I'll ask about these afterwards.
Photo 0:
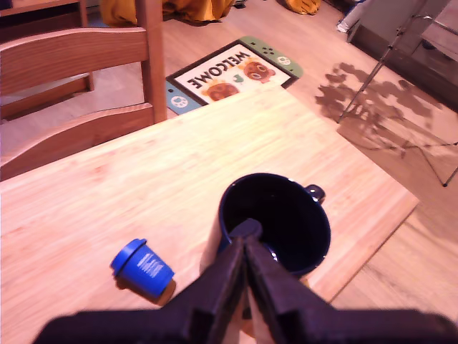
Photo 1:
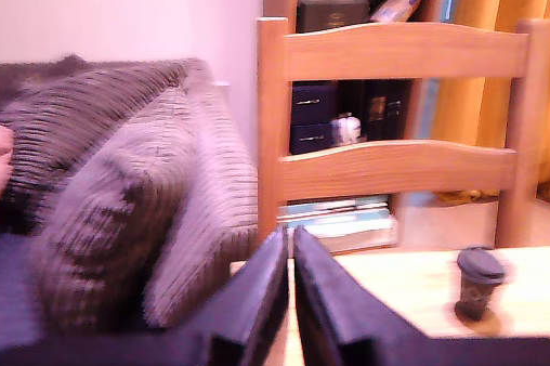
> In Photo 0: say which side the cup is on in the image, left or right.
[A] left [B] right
[A]
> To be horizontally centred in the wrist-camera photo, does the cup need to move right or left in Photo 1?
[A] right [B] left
[B]
